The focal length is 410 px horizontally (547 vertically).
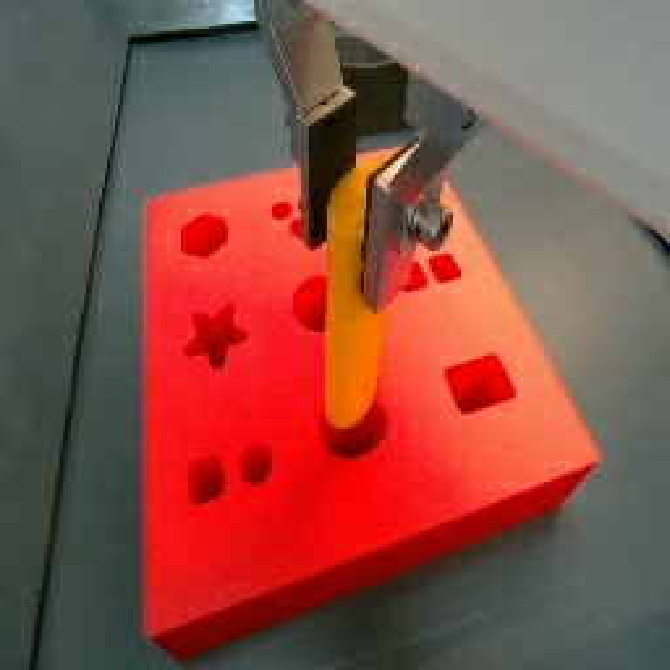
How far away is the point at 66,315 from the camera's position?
0.983 ft

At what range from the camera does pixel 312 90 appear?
12.4cm

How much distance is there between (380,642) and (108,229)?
1.094 ft

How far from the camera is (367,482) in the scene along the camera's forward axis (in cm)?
20.4

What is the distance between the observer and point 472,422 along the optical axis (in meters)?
0.22

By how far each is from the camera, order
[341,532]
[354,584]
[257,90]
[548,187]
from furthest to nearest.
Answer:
[257,90] → [548,187] → [354,584] → [341,532]

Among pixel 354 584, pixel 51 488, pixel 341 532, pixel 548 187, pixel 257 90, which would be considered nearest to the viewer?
pixel 341 532

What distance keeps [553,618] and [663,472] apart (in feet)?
0.37

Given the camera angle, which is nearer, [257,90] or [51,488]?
[51,488]

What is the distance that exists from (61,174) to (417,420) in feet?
1.11

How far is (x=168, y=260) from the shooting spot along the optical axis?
27.7 centimetres

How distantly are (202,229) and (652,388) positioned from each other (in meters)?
0.34

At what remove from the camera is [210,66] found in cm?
51.5

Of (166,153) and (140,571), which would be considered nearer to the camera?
(140,571)

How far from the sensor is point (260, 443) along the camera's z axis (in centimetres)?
21.5

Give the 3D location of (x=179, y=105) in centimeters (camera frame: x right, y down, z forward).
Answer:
(-17.0, -20.1, 46.9)

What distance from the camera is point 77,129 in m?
0.39

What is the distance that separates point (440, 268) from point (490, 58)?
0.23m

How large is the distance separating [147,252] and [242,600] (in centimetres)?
18.7

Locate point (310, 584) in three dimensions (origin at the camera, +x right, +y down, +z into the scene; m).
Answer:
(-0.008, 0.088, 0.193)

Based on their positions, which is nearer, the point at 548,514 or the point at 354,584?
the point at 354,584

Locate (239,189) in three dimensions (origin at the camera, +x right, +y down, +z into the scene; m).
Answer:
(-0.067, -0.085, 0.313)

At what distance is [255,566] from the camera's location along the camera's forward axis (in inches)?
7.28
